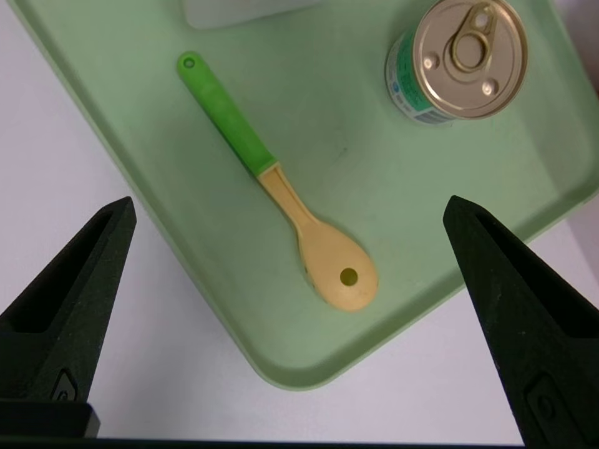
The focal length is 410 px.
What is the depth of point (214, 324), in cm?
23.8
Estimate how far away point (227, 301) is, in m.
0.237
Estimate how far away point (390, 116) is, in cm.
24.2
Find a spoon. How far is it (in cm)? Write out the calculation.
Pixel: (281, 187)
Edge pixels: (176, 66), (367, 304)
Span in pixels = √((367 − 176)² + (304 − 66)²) = 305 px
Real span ≈ 16.8 cm
Distance from the camera = focal length × real span ÷ span in pixels = 410 × 16.8 ÷ 305 = 22.6 cm
